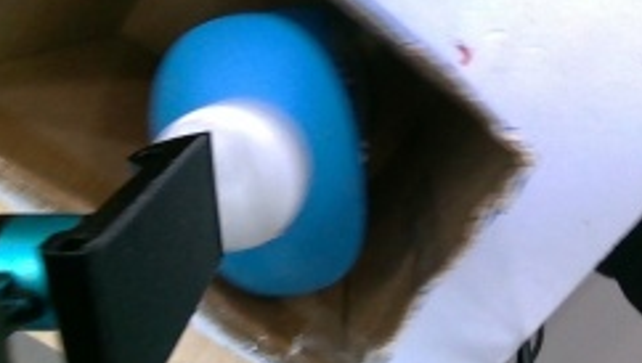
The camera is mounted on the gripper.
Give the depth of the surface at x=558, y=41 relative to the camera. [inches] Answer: approximately 11.6 in
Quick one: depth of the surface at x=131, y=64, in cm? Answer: approximately 28.5 cm
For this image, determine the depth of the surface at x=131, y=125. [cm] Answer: approximately 23.5 cm
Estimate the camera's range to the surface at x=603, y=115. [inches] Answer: approximately 12.1 in
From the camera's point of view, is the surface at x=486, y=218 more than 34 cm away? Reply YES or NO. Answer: NO
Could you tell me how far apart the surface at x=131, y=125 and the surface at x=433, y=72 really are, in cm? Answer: approximately 13.4 cm
